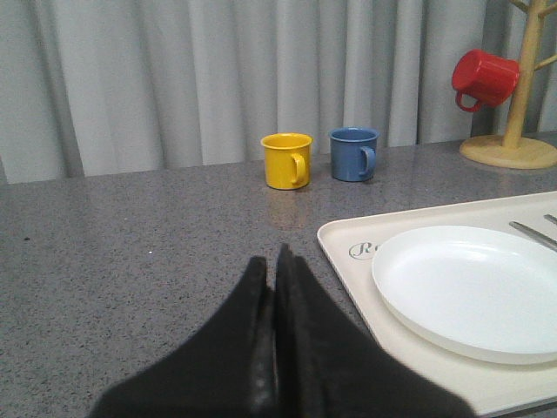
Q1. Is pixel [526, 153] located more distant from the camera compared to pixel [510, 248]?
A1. yes

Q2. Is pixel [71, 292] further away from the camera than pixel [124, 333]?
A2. yes

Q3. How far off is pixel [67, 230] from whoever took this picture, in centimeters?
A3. 55.0 centimeters

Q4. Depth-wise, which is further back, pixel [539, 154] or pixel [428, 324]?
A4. pixel [539, 154]

